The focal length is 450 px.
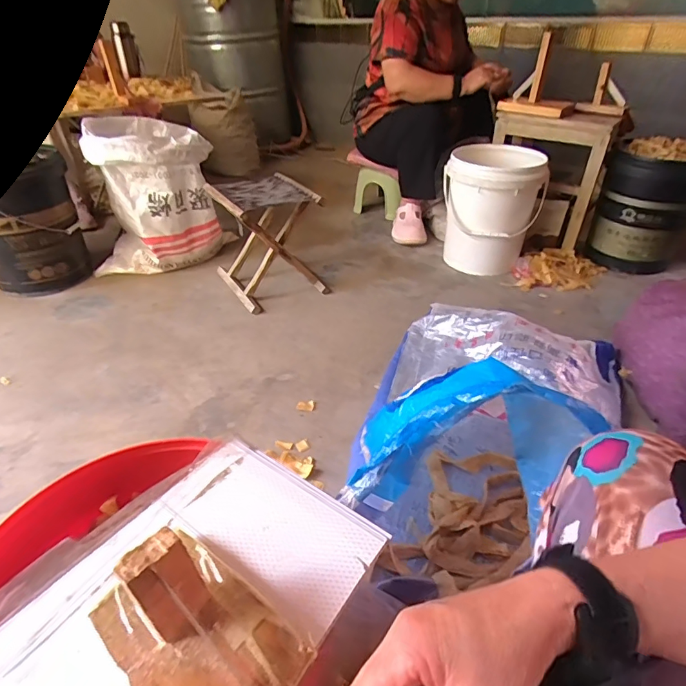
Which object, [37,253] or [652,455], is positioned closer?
[652,455]

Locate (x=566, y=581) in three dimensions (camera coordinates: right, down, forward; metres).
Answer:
(0.125, 0.133, 0.253)

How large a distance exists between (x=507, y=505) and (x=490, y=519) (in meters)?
0.04

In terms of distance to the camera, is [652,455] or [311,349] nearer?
[652,455]

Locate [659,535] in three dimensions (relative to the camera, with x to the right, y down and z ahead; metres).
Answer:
(0.228, 0.138, 0.325)

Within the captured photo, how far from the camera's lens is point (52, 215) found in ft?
4.32

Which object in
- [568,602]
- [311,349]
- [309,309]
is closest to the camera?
[568,602]

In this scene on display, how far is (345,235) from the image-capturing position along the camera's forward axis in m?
1.83

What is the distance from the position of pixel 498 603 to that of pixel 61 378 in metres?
1.14

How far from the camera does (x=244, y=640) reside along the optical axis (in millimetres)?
298

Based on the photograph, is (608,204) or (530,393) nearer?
(530,393)

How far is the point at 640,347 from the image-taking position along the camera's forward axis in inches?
40.02

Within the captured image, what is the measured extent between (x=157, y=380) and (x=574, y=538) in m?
0.95

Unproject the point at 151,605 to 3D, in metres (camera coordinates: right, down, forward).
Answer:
(-0.117, 0.161, 0.276)

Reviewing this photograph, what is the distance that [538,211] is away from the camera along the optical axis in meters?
1.49

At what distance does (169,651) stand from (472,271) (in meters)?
1.42

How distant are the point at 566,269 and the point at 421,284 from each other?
1.562 ft

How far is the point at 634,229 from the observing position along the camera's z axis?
141.6cm

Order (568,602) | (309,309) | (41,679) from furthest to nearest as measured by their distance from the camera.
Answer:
1. (309,309)
2. (41,679)
3. (568,602)

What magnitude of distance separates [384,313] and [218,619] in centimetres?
105.0

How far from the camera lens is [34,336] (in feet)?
3.98

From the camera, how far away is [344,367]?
1138 millimetres

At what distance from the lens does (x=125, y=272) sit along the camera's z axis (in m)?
1.50
